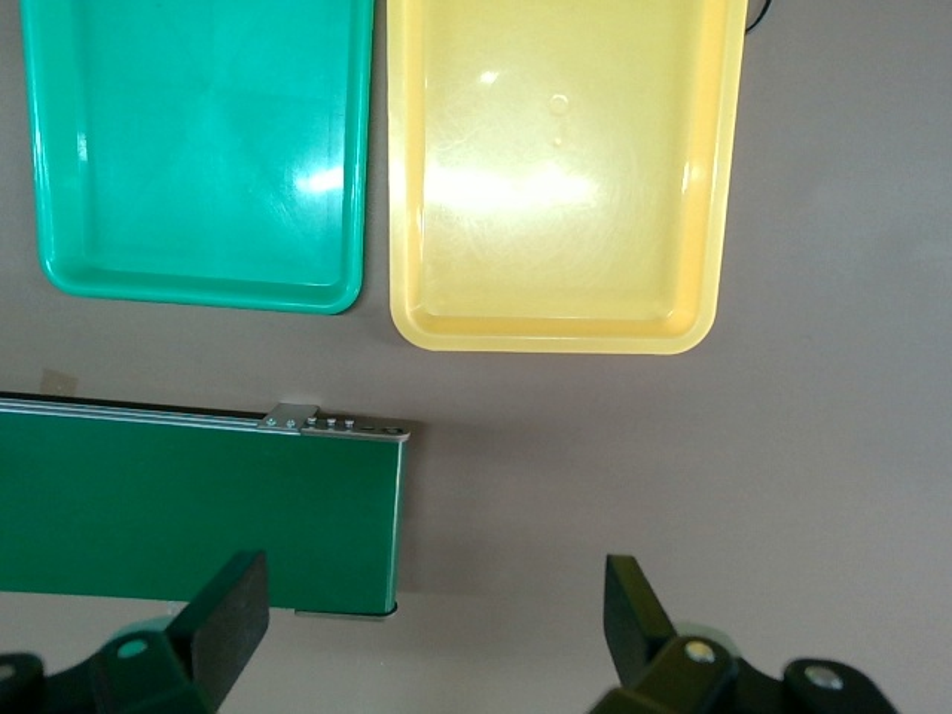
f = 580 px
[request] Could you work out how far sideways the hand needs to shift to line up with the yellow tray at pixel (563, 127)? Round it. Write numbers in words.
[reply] right three inches
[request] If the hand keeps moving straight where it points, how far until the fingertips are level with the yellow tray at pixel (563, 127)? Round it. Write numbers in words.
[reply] thirteen inches
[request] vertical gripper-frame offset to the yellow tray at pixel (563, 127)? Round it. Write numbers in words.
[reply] up eight inches
